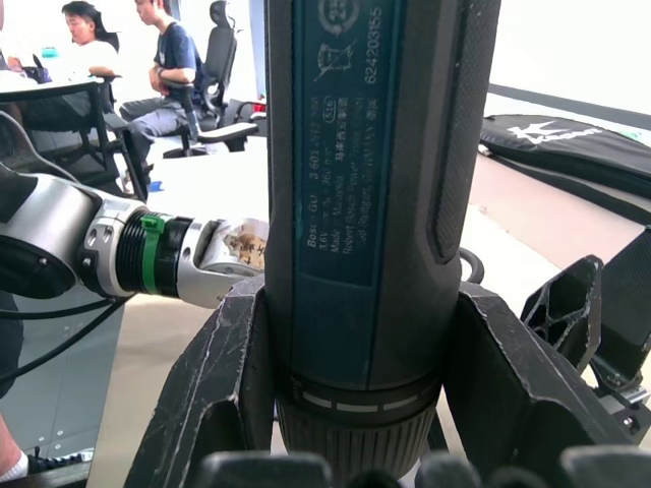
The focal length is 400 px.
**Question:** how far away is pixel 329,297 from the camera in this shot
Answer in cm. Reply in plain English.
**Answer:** Pixel 329,297 is at a depth of 6.7 cm.

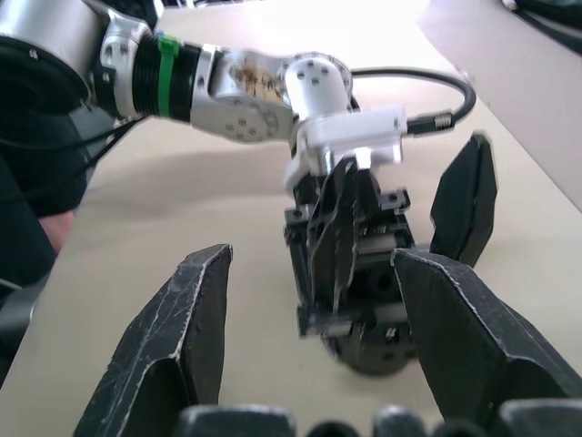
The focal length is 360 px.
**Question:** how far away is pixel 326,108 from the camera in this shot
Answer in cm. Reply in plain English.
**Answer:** Pixel 326,108 is at a depth of 22.9 cm.

